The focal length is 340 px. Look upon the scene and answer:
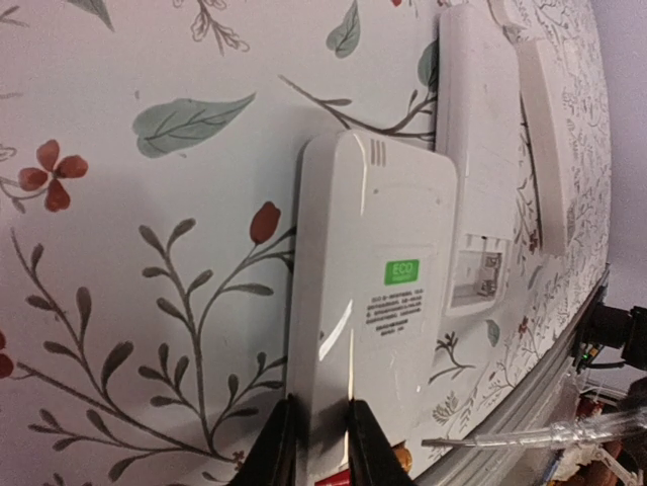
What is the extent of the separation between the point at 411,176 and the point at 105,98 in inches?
3.23

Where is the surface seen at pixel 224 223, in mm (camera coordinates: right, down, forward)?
(-24, -4, 83)

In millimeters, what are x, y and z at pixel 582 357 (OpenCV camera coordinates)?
(415, 188, 415)

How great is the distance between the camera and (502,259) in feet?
0.475

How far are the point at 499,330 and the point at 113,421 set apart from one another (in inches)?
8.04

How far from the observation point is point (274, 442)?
6.9 cm

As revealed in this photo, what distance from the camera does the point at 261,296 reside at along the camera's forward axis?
0.091m

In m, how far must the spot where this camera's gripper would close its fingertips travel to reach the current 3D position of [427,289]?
0.051

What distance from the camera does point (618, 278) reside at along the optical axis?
1.763 feet

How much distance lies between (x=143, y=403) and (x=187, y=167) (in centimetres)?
6.1

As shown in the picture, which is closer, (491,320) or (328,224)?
(328,224)

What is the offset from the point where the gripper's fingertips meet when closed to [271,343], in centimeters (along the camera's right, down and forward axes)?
(-1.4, -2.2, 0.1)

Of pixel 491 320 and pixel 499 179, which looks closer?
pixel 499 179

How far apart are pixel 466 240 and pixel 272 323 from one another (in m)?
0.075

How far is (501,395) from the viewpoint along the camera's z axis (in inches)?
8.52

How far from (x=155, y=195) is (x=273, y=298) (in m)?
0.042

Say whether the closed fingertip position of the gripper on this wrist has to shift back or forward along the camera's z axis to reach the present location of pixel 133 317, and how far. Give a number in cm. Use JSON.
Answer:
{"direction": "back", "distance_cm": 2.2}

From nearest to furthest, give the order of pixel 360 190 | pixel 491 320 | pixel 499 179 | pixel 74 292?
pixel 74 292 → pixel 360 190 → pixel 499 179 → pixel 491 320

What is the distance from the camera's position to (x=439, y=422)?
16.2cm

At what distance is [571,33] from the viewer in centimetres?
27.8

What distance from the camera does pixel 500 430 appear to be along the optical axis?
233 millimetres

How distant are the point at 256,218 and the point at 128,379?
0.053 meters

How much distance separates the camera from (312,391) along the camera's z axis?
0.278ft

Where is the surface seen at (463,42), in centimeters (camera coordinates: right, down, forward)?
(5.5, -7.6, 11.0)

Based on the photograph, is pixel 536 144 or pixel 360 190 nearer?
pixel 360 190

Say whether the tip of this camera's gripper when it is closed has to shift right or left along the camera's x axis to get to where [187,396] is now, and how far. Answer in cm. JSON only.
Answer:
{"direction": "left", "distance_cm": 3.6}

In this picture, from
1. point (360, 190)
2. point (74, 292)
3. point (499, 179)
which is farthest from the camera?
point (499, 179)
